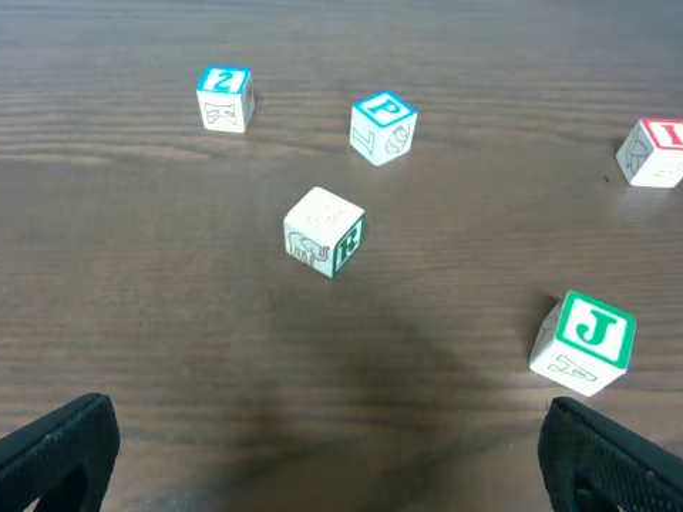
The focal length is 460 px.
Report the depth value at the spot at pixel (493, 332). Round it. 0.23 metres.
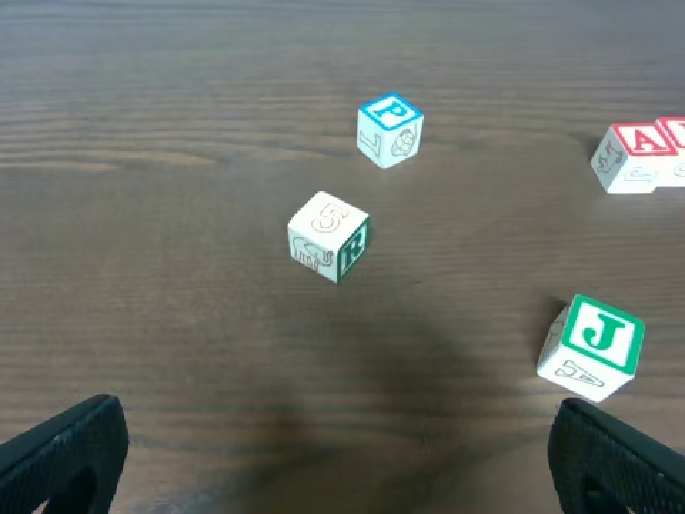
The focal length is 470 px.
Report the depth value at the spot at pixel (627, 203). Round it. 0.28 metres.
